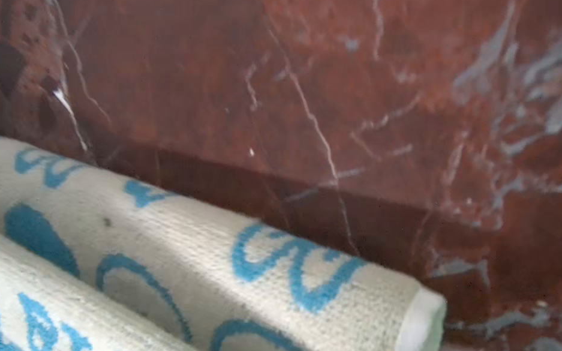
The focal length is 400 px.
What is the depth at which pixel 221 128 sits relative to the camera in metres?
0.144

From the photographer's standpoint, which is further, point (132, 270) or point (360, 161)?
point (132, 270)

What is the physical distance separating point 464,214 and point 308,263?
0.141 feet

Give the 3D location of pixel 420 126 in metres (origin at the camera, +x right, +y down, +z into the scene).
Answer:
(0.037, -0.012, 0.106)

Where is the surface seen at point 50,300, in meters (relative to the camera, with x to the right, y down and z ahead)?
(-0.069, 0.036, 0.129)

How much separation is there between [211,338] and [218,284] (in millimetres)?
16

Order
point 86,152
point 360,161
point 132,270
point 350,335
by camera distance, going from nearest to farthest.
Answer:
point 350,335 < point 360,161 < point 132,270 < point 86,152

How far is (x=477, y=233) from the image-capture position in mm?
99

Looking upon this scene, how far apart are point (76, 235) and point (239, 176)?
6.3 centimetres

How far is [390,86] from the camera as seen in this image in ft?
0.361

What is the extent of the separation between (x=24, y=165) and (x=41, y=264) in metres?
0.059

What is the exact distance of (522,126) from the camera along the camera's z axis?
0.092 m

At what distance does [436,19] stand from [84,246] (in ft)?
0.433

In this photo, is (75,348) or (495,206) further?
(75,348)

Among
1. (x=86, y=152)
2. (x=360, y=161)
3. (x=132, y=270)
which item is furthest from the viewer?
(x=86, y=152)

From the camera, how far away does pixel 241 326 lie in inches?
4.41

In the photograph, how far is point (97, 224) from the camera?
15.0 centimetres

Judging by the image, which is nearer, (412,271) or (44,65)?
(412,271)

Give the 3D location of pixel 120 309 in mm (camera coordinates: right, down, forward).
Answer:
(-47, 38, 122)

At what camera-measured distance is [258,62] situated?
13.4cm

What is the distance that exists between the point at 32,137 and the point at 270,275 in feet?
0.505

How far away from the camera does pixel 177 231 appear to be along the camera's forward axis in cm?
13.0

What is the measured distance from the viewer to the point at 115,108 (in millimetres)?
173
